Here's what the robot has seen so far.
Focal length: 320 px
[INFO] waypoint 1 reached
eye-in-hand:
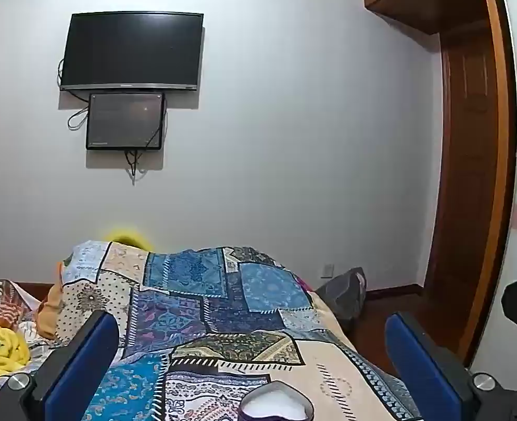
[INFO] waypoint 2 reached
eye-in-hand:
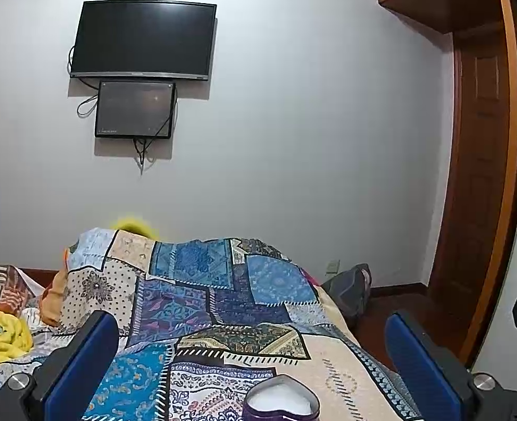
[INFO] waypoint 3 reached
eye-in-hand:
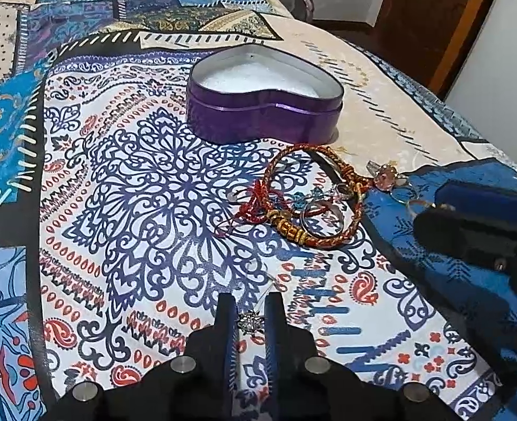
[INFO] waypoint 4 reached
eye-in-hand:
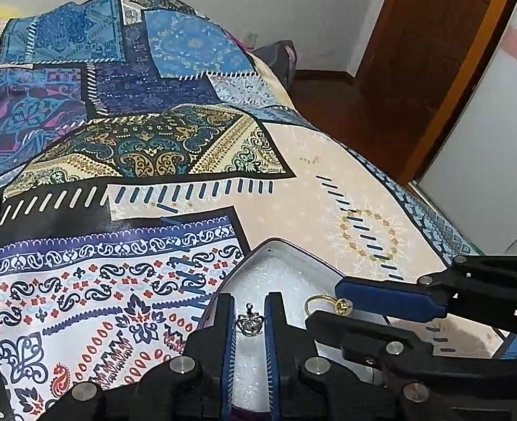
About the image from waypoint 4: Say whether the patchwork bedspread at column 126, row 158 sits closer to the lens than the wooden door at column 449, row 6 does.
yes
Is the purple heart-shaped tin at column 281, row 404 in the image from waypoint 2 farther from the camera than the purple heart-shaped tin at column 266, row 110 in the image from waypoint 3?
yes
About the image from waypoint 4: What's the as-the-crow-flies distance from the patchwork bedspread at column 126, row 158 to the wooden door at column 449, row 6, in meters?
1.89 m
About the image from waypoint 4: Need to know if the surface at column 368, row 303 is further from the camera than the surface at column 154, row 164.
no
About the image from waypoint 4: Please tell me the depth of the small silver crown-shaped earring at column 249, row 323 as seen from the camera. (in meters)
0.15 m
